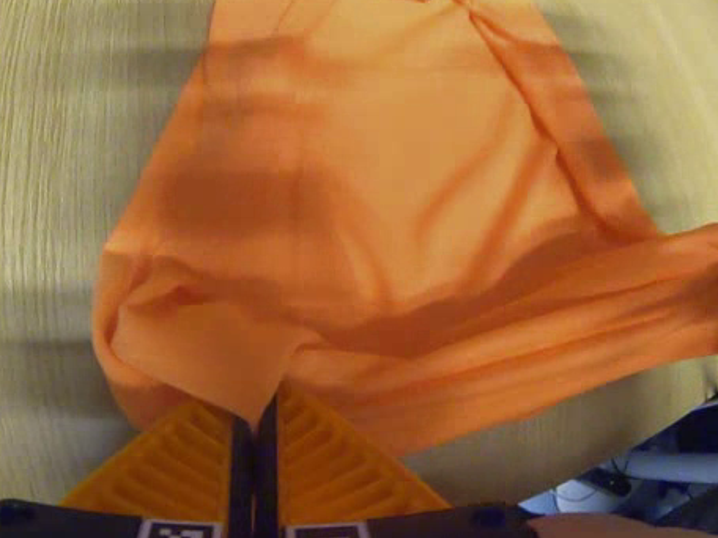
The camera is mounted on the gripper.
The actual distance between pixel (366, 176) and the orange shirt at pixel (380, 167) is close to 1.0cm.
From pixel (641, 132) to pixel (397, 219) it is 23.4cm.
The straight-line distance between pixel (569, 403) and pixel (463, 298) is 10.5cm.
